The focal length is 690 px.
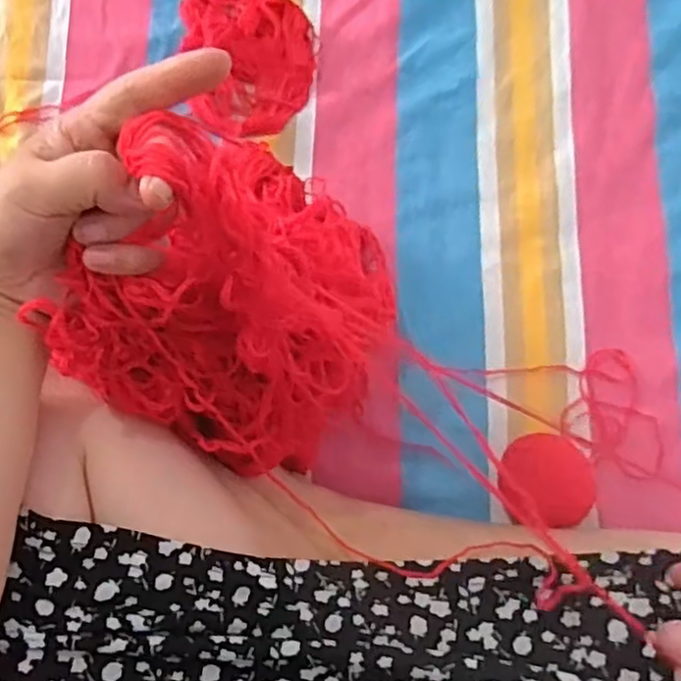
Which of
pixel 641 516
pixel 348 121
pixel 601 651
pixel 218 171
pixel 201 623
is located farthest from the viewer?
pixel 348 121

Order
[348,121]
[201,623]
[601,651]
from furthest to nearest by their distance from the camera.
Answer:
[348,121], [601,651], [201,623]

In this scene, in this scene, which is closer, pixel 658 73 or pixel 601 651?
pixel 601 651

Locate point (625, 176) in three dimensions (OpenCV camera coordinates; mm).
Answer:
(216, -125, 605)

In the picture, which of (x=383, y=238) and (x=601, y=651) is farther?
(x=383, y=238)

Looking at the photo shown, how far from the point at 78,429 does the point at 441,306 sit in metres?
0.310

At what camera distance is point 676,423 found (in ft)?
1.806

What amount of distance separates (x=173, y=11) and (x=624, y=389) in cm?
46.4

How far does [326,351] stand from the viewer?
394 mm

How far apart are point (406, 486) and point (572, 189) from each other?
0.271 m

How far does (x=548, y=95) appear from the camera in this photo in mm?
612

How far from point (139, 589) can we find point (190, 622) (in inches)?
1.25

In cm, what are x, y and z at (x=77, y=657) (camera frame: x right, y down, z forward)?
(-12.8, 15.4, 30.4)

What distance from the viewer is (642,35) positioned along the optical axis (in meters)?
0.632

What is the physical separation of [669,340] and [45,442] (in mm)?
466

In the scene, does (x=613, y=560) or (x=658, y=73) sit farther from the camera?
(x=658, y=73)

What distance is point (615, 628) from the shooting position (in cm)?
38.4

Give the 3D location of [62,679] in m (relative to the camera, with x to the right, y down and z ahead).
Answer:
(-0.134, 0.164, 0.300)

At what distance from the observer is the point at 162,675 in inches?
12.66

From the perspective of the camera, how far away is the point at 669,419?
21.70 inches

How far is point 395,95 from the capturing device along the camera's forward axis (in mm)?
591

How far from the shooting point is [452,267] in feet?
1.853

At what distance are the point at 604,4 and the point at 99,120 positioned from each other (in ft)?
1.638
